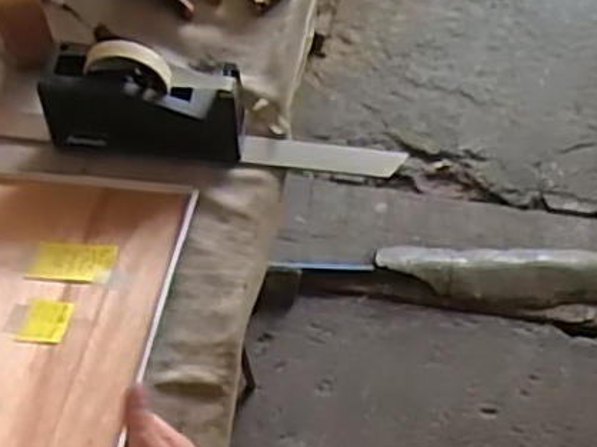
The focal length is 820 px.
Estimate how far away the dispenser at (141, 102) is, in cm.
86.0
